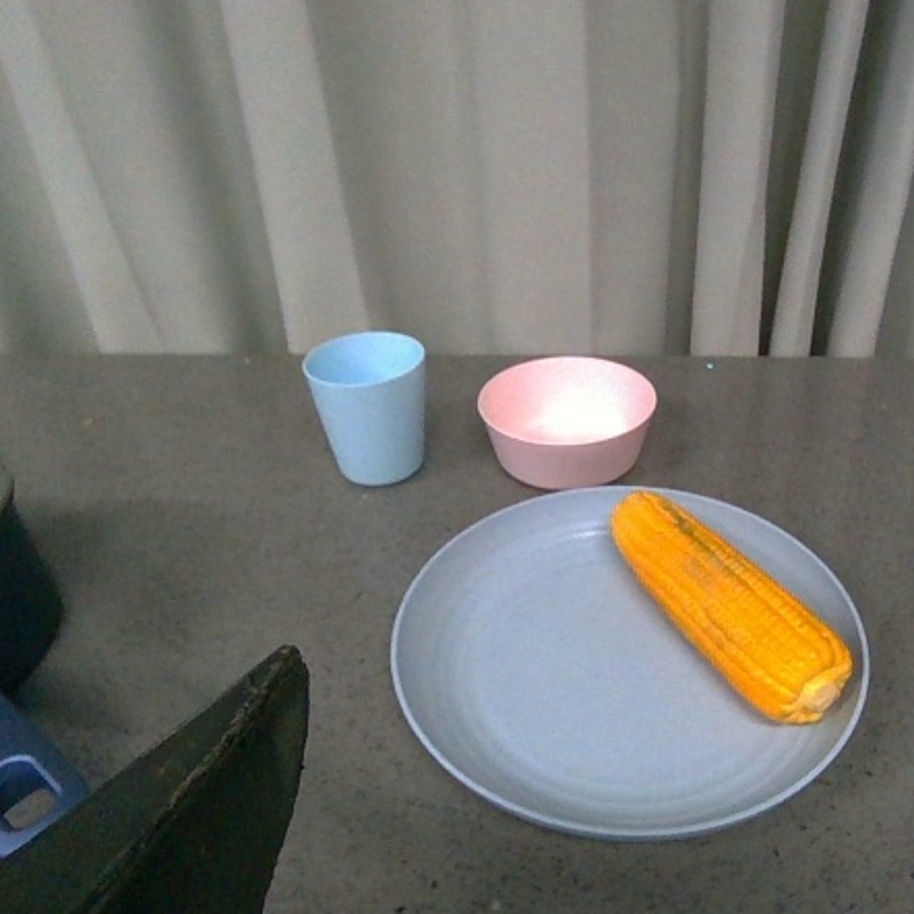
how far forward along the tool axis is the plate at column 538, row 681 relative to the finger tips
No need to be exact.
22 centimeters.
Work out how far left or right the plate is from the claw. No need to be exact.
Roughly 3 centimeters to the left for the plate.
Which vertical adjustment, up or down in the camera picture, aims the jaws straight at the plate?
Move the hand down.
